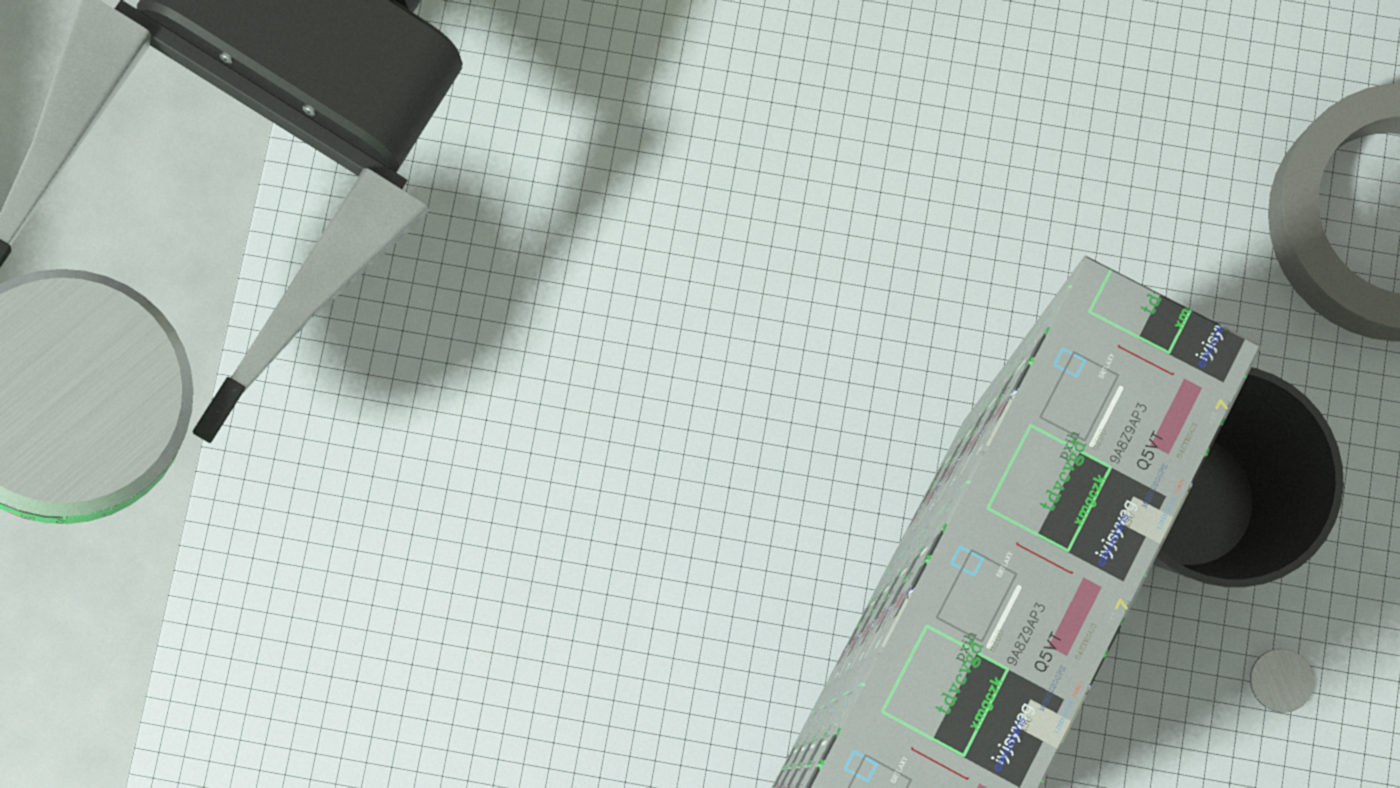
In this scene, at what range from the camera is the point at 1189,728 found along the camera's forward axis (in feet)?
2.764

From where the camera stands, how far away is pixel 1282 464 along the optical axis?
32.48 inches

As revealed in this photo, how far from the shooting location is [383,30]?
75.6 centimetres

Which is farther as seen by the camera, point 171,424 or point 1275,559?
point 1275,559

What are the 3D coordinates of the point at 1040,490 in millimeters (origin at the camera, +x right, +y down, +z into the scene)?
(94, 27, 576)

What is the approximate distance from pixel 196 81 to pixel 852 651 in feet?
3.814

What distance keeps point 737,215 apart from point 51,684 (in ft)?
3.242

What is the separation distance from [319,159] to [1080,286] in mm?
408

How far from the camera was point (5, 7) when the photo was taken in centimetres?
175.9

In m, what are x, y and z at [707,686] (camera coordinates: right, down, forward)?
(0.003, 0.118, 0.846)

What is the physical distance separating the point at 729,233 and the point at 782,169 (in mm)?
36

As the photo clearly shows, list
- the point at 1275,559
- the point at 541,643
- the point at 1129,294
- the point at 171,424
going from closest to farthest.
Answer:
the point at 1129,294 < the point at 171,424 < the point at 1275,559 < the point at 541,643

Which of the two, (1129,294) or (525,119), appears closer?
(1129,294)

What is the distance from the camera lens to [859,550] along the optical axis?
2.807 feet

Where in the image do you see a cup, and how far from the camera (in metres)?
(1259, 491), 0.848 metres

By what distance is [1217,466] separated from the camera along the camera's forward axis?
2.814ft

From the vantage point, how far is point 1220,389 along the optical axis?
0.581 metres

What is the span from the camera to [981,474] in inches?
22.72
